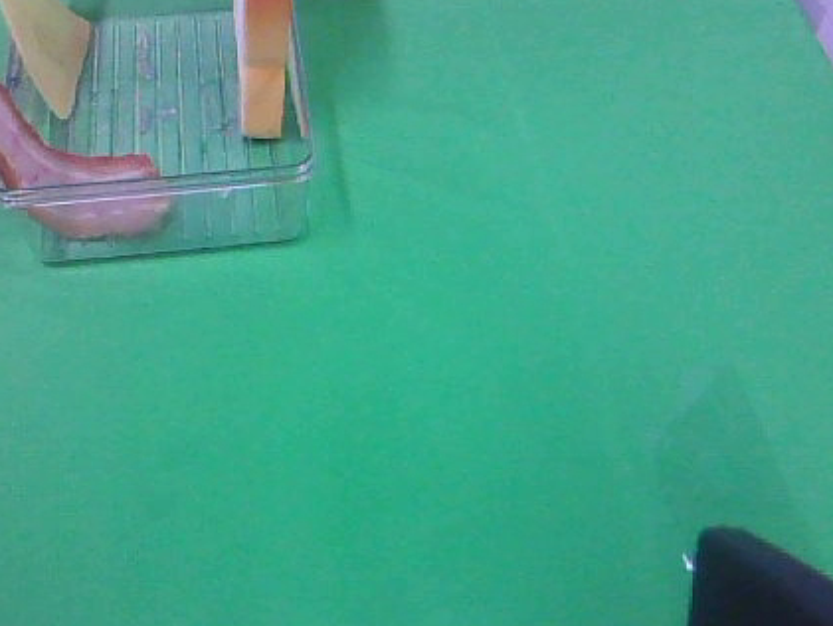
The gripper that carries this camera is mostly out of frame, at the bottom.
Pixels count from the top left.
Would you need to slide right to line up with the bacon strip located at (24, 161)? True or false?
False
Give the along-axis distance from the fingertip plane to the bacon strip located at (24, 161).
About 32.0 cm
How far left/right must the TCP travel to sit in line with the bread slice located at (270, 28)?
Left 1.1 cm
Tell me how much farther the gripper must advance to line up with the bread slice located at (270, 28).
About 35.1 cm
